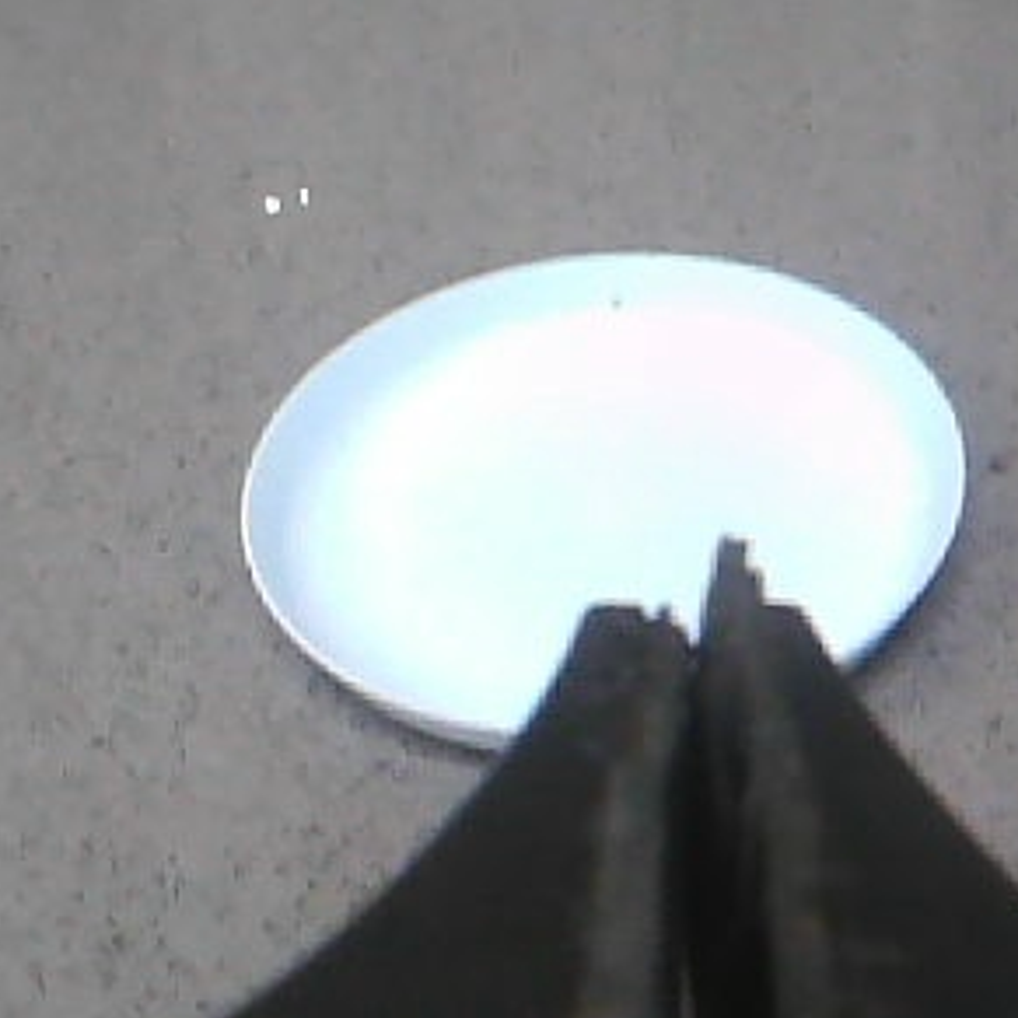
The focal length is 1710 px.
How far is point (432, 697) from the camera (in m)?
0.398
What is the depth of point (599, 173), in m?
0.592
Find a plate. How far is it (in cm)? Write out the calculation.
Location: (533, 449)
Edges: (248, 563), (951, 403)
Apparent span = sqrt((951 - 248)^2 + (563 - 403)^2) = 721 px
Real span: about 18.4 cm
Distance from the camera = focal length * real span / apparent span = 1710 * 18.4 / 721 = 43.6 cm
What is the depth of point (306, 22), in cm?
69.5
